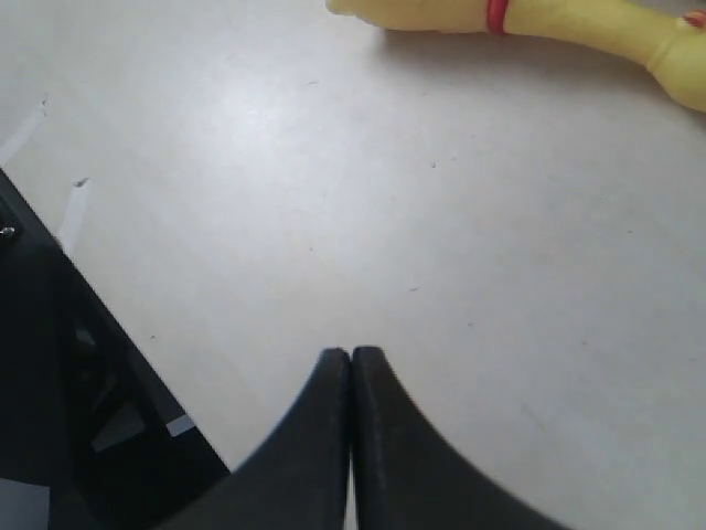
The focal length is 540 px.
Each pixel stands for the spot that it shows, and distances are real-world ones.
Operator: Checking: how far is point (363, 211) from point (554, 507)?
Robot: 8.0 in.
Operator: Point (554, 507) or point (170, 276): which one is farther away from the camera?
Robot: Point (170, 276).
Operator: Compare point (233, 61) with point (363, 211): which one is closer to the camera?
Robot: Point (363, 211).
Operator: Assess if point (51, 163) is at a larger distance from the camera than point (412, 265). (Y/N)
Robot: Y.
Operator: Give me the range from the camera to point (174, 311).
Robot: 15.6 in.
